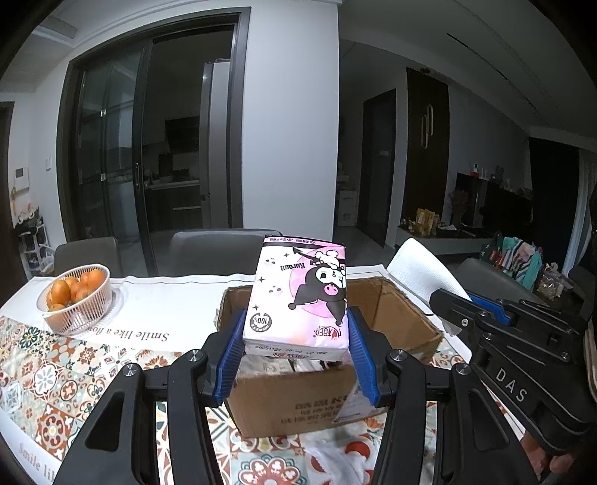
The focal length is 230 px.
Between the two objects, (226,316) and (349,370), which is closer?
(349,370)

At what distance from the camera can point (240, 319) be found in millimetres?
105

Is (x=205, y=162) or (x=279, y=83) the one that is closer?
(x=279, y=83)

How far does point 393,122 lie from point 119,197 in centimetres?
294.9

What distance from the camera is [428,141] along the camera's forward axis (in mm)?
2073

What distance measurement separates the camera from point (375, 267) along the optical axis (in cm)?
70.1

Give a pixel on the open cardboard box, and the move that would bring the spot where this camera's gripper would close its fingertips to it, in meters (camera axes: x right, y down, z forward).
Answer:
[299,403], offset (0.004, 0.111, 0.060)

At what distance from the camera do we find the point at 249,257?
66.3 cm

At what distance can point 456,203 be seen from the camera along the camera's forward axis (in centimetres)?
221.1

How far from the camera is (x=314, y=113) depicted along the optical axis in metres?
1.207

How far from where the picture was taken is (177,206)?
3025 millimetres

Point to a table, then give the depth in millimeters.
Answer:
(149,299), 496 millimeters

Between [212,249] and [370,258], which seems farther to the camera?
[370,258]

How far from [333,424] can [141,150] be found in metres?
1.713

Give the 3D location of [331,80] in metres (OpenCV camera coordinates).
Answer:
(0.222, -1.090, 1.126)

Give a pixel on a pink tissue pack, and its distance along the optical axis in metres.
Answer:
(299, 299), 0.113 metres

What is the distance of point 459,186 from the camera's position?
7.221 ft

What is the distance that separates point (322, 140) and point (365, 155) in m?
2.261

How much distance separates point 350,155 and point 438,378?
3.918 m

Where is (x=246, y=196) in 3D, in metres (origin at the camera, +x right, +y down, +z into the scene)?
(-0.299, -0.351, 1.343)
